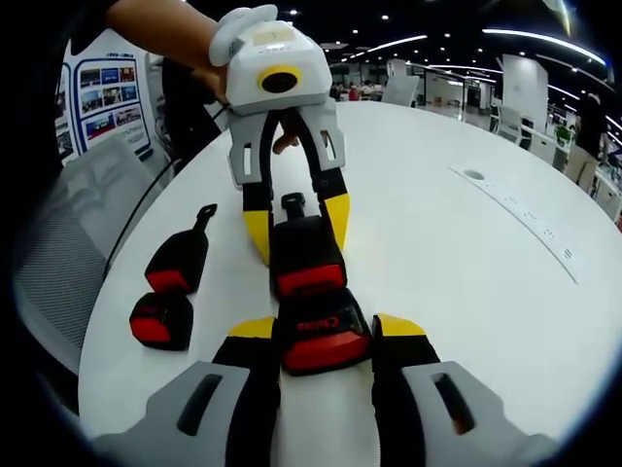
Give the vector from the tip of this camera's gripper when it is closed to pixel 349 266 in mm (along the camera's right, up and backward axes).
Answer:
(21, 33, -38)

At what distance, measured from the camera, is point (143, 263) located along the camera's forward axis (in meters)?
0.192

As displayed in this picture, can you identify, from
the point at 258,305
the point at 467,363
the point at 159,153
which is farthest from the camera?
the point at 159,153

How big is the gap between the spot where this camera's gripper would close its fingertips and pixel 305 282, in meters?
0.031

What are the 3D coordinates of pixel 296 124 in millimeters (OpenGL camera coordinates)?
(-18, 90, -158)

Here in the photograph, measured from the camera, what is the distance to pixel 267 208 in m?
0.158

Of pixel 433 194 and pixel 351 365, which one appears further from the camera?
pixel 433 194

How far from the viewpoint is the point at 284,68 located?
96 mm

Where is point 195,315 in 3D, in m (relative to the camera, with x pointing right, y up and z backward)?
(-0.099, -0.069, -0.136)

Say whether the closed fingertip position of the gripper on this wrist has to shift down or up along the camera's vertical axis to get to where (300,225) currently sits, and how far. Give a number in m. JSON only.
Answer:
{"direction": "up", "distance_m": 0.066}

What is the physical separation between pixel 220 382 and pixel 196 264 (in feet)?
0.464

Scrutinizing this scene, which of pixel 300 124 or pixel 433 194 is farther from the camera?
pixel 433 194

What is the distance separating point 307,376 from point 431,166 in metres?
0.349

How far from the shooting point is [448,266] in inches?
5.78

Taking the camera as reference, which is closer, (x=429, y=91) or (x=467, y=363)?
(x=467, y=363)

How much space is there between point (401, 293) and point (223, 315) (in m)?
0.134

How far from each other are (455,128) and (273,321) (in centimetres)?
85.9

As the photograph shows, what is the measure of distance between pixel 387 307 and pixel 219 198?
0.277 metres

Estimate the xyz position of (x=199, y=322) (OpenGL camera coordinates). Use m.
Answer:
(-0.092, -0.072, -0.131)

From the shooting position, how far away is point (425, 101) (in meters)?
4.822

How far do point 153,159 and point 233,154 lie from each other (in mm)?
2502

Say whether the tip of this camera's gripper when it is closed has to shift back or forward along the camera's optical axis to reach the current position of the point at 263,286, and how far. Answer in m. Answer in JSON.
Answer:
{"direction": "forward", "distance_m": 0.030}

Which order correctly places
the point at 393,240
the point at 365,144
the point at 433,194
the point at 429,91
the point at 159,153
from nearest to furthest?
the point at 393,240 < the point at 433,194 < the point at 365,144 < the point at 159,153 < the point at 429,91

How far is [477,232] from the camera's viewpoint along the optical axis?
6.76 inches

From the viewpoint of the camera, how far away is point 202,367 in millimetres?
53

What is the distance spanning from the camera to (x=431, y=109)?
4503 mm

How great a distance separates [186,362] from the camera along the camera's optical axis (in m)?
0.103
